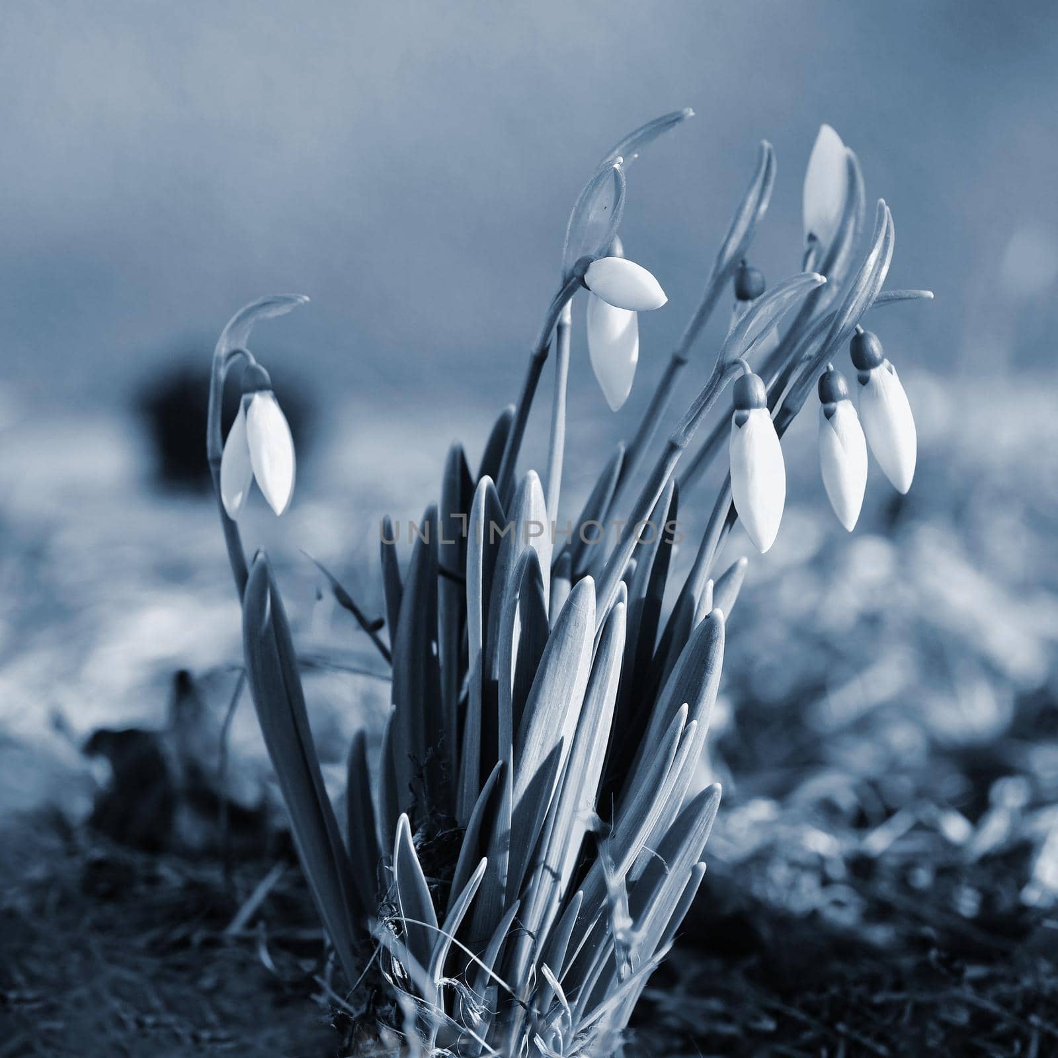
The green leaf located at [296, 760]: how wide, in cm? That'd be about 0.7 cm.
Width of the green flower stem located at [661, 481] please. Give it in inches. 0.1 in or so.
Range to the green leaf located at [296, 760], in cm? It's about 26.9 cm away.
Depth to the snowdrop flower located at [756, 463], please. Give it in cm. The depth is 22.3 cm.
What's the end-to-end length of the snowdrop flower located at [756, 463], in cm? Around 2.5 cm long.
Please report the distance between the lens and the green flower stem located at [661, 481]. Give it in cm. The green flower stem located at [661, 481] sits about 23.8 cm away.
